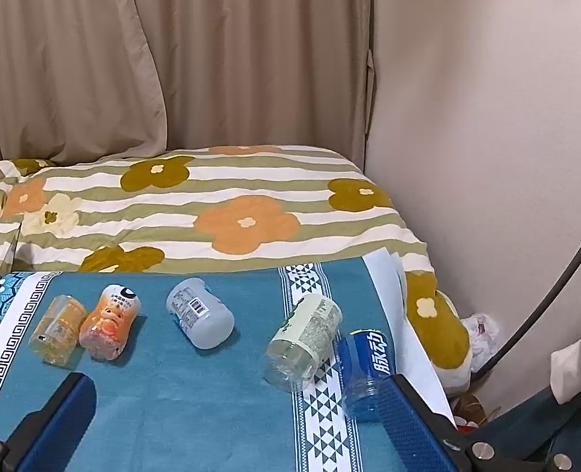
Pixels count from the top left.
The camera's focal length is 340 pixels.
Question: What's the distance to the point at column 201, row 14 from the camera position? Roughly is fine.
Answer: About 1.16 m.

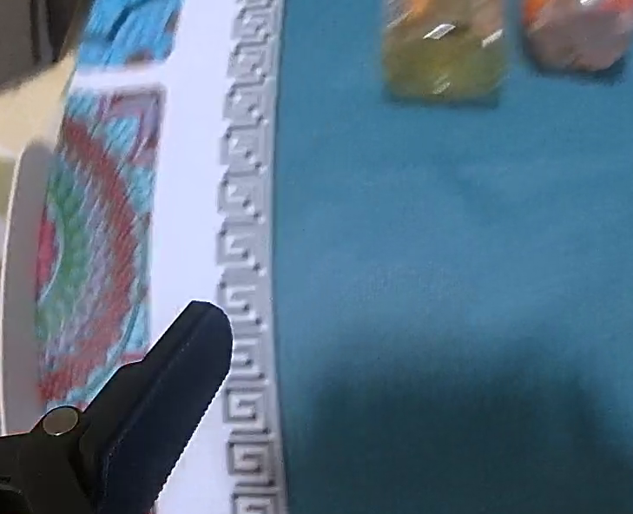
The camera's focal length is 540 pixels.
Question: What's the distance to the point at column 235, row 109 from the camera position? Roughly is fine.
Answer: About 0.27 m.

